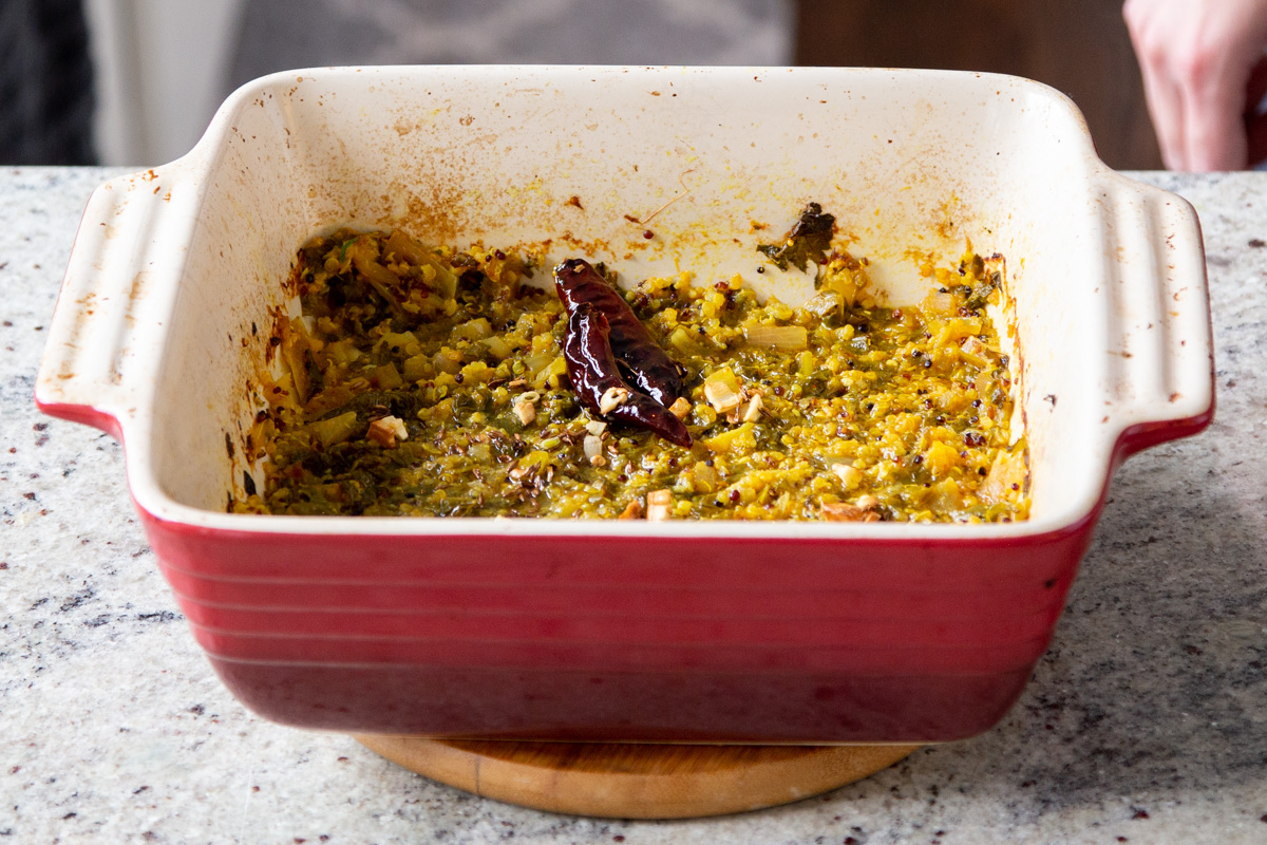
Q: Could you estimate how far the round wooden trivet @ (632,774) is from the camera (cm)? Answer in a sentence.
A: The range from the camera to the round wooden trivet @ (632,774) is 43.9 centimeters.
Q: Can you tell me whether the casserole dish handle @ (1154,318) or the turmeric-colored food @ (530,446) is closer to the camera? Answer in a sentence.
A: Comparing the casserole dish handle @ (1154,318) with the turmeric-colored food @ (530,446), the nearer to the camera is the casserole dish handle.
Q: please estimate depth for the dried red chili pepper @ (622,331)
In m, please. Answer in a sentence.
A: The estimated depth of the dried red chili pepper @ (622,331) from the camera is 0.529 meters.
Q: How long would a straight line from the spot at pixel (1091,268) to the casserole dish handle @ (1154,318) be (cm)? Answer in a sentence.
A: distance from the spot at pixel (1091,268) to the casserole dish handle @ (1154,318) is roughly 2.5 centimeters
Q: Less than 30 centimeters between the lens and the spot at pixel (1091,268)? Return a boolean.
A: False
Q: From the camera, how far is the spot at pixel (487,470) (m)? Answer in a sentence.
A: The spot at pixel (487,470) has a depth from the camera of 0.501 meters.
